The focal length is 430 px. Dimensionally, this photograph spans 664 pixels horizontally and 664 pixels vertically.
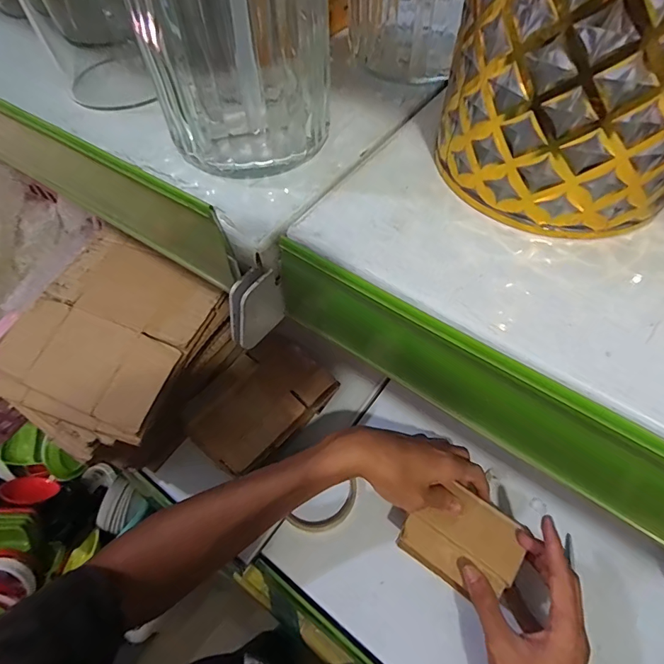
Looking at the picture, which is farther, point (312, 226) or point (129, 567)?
point (129, 567)

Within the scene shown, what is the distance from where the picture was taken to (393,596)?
0.41 metres

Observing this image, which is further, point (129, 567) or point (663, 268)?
point (129, 567)

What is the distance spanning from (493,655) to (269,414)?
0.891 ft

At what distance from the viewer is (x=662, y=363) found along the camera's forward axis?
5.37 inches

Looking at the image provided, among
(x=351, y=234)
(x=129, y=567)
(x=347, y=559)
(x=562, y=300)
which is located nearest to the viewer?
(x=562, y=300)

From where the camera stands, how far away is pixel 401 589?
1.355ft

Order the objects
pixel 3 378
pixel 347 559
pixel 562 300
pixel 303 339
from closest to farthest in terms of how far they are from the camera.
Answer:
pixel 562 300 < pixel 3 378 < pixel 347 559 < pixel 303 339

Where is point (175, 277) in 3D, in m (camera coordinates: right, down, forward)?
(-0.149, -0.051, 0.411)

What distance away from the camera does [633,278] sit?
15.6 cm

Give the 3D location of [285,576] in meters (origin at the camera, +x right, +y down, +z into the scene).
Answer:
(-0.046, 0.242, 0.428)

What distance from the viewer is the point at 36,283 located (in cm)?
40.9

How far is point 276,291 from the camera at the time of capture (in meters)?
0.19

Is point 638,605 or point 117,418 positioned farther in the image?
point 638,605

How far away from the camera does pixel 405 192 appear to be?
0.18 metres

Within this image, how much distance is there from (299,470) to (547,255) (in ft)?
0.89

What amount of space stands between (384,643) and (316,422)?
8.67 inches

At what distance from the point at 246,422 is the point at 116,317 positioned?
15.9 centimetres

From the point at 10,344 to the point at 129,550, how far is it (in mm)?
211

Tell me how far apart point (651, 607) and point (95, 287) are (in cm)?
58.9

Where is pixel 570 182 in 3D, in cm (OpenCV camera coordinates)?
(8.1, -5.1, 14.8)

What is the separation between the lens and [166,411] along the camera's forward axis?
421 mm

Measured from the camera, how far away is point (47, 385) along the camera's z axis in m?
0.37
